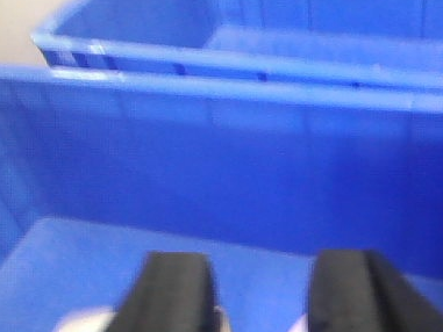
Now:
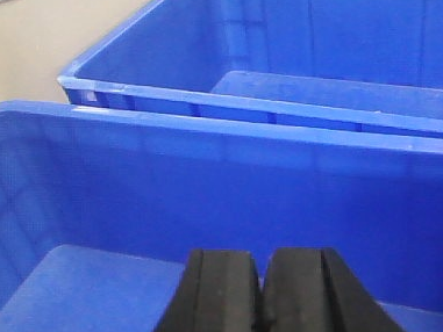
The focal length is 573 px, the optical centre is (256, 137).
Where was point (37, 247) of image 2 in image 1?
[21, 220]
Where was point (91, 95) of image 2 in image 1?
[69, 57]
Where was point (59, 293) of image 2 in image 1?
[46, 266]
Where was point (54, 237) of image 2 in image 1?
[39, 209]
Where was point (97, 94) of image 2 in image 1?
[75, 55]
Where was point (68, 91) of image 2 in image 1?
[44, 52]
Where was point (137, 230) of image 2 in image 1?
[124, 199]
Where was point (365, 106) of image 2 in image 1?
[365, 62]
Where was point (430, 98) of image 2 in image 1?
[433, 51]
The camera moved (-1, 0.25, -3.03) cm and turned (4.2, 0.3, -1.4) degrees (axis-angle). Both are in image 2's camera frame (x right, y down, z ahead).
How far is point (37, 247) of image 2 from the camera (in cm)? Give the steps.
Match in image 1: (21, 220)
Lens distortion: small
Corrected for the turn = (21, 220) rotated by (-4.2, -0.3, 1.4) degrees = (12, 258)
Disparity in x = 12 − 37 = -25 px
Pixels from centre = 12 − 256 = -244 px
Depth = (focal length × move right − pixels from centre × move ahead) / disparity = (573 × (-1) − (-244) × (-3.03)) / (-25) = (-573 − 739.32) / (-25) = -1312.32 / (-25) = 52.5 cm
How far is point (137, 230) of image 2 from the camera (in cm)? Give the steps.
Match in image 1: (124, 199)
Lens distortion: small
Corrected for the turn = (124, 199) rotated by (-4.2, -0.3, 1.4) degrees = (117, 239)
Disparity in x = 117 − 137 = -20 px
Pixels from centre = 117 − 256 = -139 px
Depth = (focal length × move right − pixels from centre × move ahead) / disparity = (573 × (-1) − (-139) × (-3.03)) / (-20) = (-573 − 421.17) / (-20) = -994.17 / (-20) = 49.7 cm
